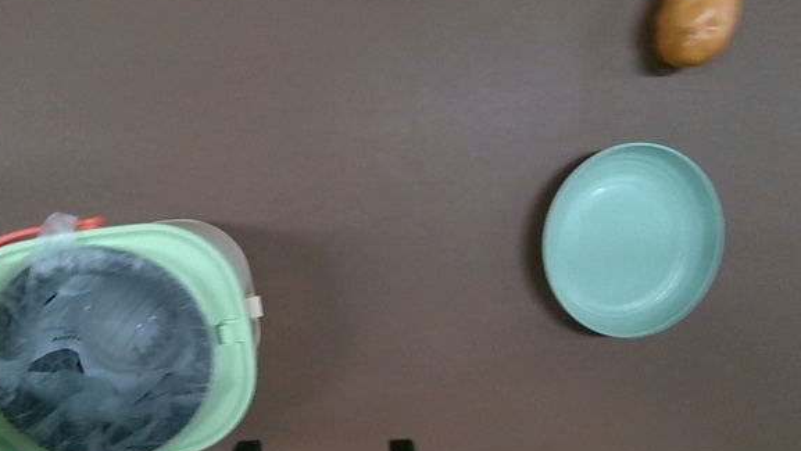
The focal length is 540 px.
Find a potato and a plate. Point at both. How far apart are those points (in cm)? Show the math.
Potato: at (697, 17), depth ≈ 48.8 cm
Plate: at (632, 236), depth ≈ 55.6 cm
Offset across the image ≈ 20.0 cm
Depth offset = 55.6 - 48.8 = 6.8 cm
Straight-line distance = √(offset across the image² + depth offset²) = √(20.0² + 6.8²) = 21.1 cm
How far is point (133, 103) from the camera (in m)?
0.480
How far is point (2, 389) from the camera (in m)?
0.324
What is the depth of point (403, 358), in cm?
54.8
